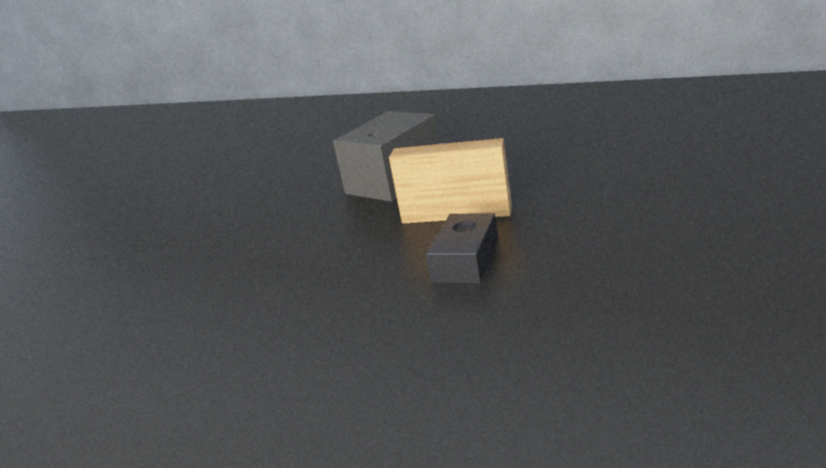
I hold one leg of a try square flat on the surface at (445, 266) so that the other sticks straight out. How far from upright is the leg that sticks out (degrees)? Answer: Around 90°
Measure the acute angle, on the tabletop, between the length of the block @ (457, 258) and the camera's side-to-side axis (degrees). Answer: Around 72°
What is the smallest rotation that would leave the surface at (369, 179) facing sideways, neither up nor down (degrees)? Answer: Around 0°
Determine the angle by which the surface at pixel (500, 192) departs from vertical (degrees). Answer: Around 0°
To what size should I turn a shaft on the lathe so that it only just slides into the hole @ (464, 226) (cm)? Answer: Around 2.0 cm
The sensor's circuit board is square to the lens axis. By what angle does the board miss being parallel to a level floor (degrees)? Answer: Around 64°
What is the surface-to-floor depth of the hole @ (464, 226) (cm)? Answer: Around 0.4 cm
